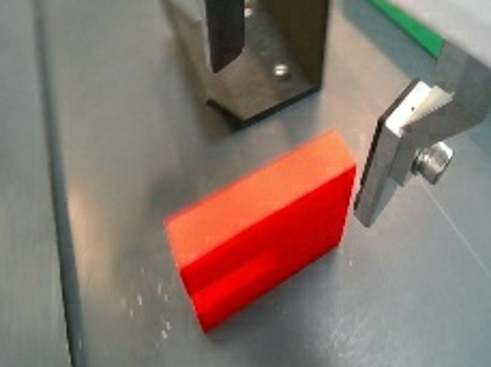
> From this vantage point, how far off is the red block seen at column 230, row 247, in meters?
Approximately 0.165 meters.
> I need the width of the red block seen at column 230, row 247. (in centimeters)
Best guess: 6.5 centimeters.
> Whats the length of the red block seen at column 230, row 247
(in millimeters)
Roughly 98 millimeters.
